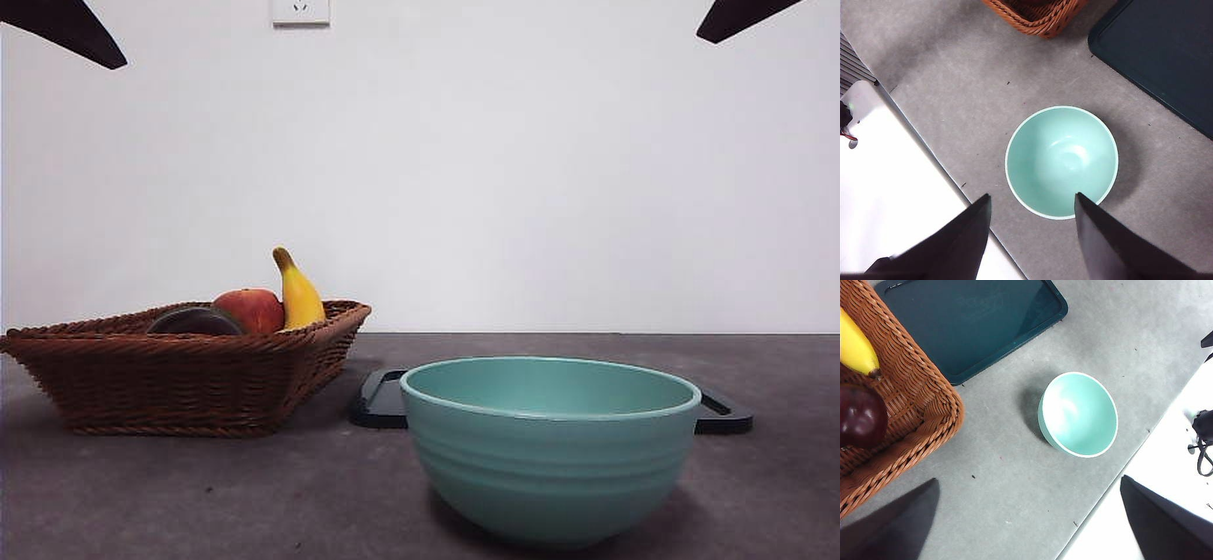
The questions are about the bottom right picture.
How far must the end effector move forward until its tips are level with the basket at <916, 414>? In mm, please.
It's 196 mm.

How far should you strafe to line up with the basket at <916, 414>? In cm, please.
Probably 13.8 cm to the left.

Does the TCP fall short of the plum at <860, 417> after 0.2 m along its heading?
No

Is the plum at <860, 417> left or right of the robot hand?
Left, I think.

